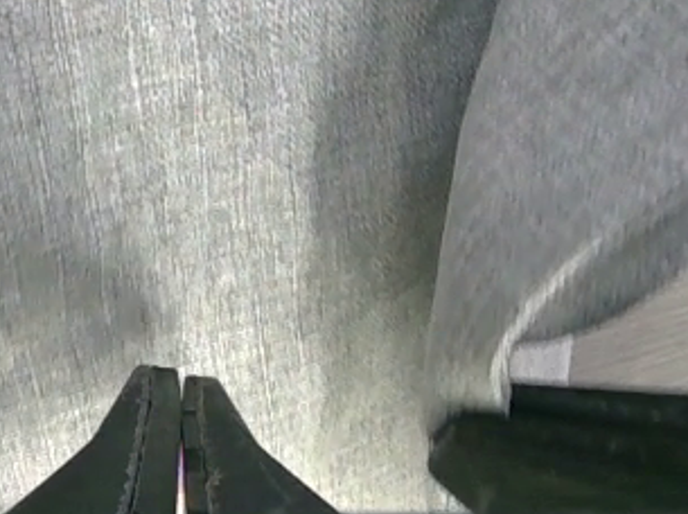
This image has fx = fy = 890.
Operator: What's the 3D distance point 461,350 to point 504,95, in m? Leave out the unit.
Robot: 0.039
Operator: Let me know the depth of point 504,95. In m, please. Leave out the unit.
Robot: 0.142
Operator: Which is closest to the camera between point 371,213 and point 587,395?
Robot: point 587,395
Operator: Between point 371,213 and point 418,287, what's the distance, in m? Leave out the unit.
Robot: 0.023
